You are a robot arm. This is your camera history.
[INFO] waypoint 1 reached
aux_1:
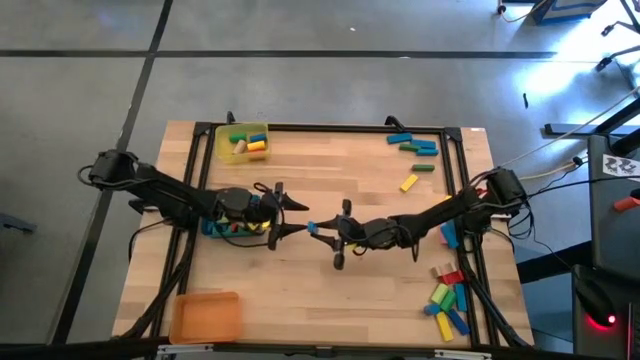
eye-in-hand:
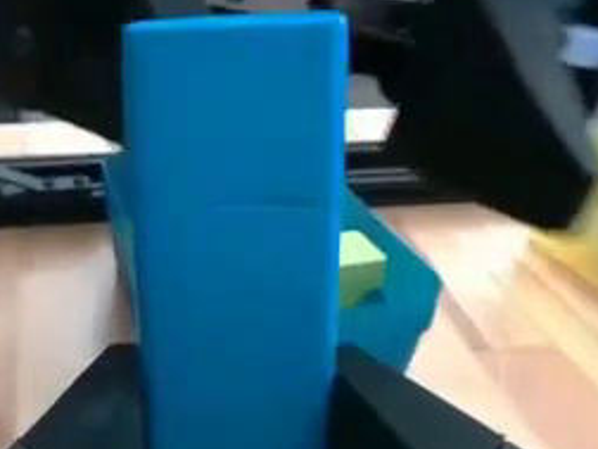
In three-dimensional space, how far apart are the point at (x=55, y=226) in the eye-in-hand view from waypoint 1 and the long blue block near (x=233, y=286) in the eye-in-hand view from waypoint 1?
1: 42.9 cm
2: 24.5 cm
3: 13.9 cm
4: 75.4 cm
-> 1: 42.9 cm
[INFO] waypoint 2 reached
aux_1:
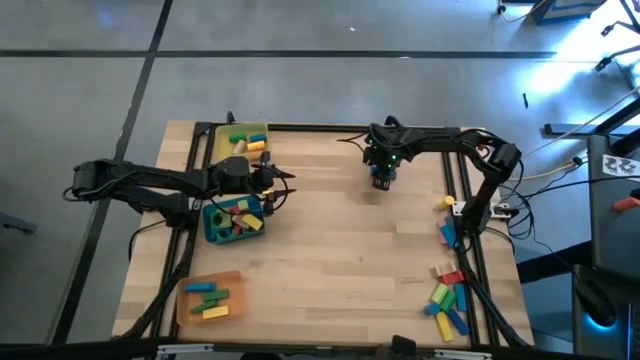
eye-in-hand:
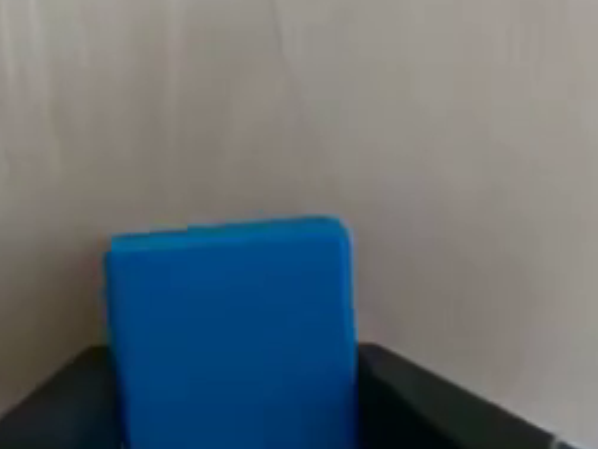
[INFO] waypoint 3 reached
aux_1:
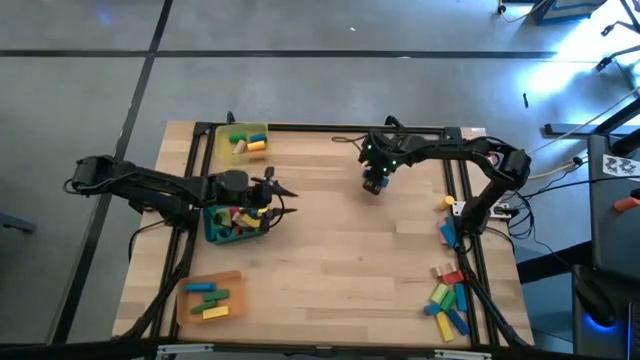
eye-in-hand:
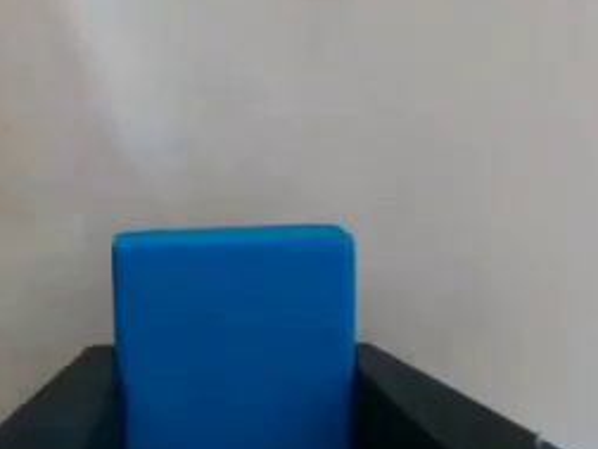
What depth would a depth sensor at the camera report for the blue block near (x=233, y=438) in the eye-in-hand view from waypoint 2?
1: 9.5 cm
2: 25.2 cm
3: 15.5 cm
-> 1: 9.5 cm
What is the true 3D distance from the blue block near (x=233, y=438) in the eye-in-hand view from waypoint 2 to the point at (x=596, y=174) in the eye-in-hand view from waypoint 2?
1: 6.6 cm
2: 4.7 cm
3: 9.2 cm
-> 1: 6.6 cm
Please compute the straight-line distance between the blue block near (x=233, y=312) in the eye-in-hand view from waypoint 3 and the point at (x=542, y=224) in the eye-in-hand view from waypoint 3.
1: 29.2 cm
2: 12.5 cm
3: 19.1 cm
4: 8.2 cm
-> 4: 8.2 cm
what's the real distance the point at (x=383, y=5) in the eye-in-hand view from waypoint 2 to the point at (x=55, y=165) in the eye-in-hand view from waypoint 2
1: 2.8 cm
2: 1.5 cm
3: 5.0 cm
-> 3: 5.0 cm
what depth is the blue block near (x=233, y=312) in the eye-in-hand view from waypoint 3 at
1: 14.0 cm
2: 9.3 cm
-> 2: 9.3 cm
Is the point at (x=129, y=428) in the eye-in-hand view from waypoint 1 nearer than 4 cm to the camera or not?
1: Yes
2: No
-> 2: No
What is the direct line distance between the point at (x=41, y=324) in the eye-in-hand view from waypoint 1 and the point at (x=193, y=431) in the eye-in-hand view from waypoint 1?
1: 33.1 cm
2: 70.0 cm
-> 1: 33.1 cm
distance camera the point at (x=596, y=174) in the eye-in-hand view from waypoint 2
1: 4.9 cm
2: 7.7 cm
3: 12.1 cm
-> 3: 12.1 cm
